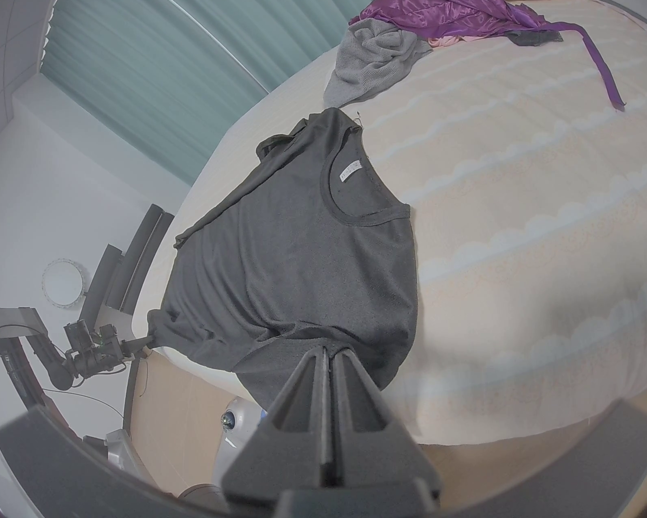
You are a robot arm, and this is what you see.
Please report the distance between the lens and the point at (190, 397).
37.6 in
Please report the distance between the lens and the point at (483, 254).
5.0 in
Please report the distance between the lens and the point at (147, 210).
75.0 in
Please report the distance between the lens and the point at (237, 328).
9.2 in
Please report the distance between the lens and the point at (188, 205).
31.8 in
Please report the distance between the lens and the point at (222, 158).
31.9 in
